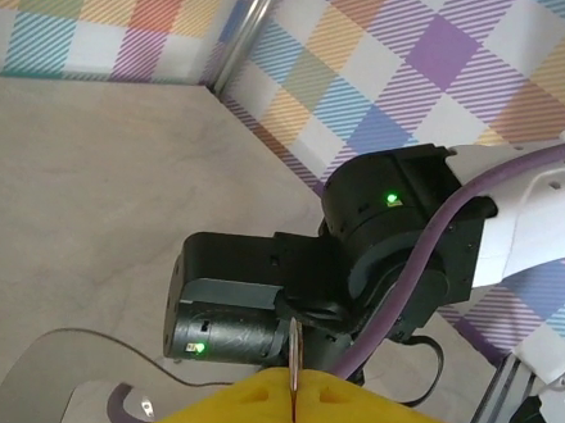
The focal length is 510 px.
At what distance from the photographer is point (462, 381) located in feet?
2.228

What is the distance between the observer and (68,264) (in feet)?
1.591

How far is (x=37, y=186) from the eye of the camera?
54.1 cm

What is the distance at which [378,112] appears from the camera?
2.867ft

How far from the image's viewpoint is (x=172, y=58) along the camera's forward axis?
908mm

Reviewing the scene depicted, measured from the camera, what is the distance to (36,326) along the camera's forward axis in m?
0.420

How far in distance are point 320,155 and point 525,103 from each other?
14.31 inches

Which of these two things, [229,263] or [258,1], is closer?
[229,263]

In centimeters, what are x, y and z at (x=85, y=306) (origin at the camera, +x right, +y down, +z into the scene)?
(-17.9, 8.7, 45.9)

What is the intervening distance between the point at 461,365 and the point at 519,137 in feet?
1.149

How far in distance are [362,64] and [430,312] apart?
70.6 centimetres

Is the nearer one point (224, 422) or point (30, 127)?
point (224, 422)

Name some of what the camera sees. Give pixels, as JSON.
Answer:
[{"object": "keyring", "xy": [293, 363]}]

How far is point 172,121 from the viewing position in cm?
80.3

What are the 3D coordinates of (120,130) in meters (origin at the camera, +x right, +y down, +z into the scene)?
(-0.226, -0.114, 0.705)

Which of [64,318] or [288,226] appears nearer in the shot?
[64,318]

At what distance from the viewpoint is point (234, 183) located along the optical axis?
754 mm

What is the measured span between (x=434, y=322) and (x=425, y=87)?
0.376m
